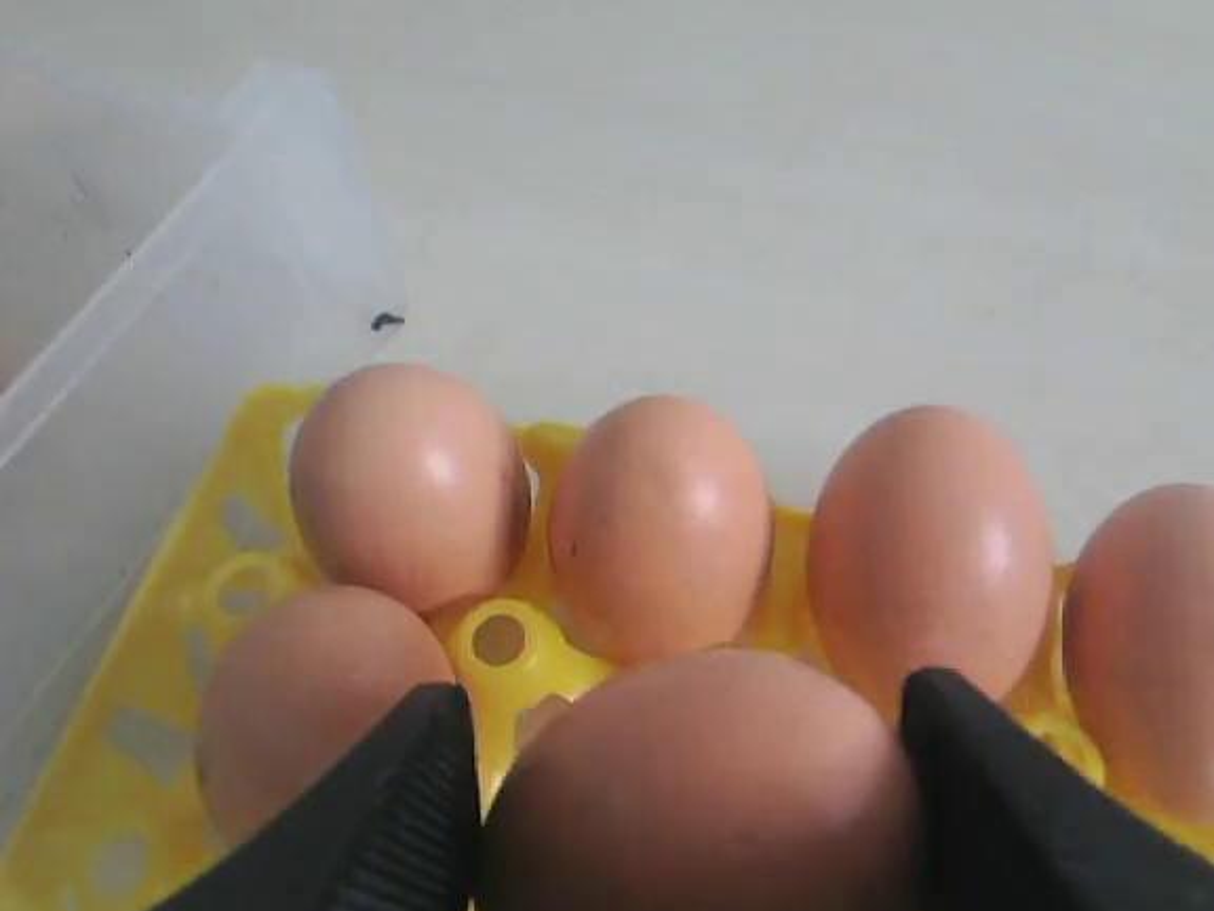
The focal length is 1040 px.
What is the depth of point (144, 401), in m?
0.208
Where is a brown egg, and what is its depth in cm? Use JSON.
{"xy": [700, 842], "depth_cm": 8.9}
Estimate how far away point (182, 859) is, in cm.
17.0
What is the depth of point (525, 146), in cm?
31.4
